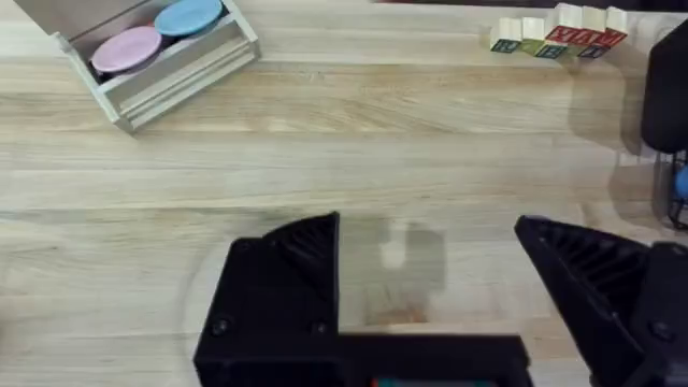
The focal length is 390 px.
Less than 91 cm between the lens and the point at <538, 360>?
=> yes
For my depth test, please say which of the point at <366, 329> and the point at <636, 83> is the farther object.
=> the point at <636, 83>
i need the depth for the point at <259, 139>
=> 47.4 cm
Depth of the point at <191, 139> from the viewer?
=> 46.8 cm
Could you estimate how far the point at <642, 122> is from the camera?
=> 48.6 cm
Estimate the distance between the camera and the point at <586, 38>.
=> 48.8 cm
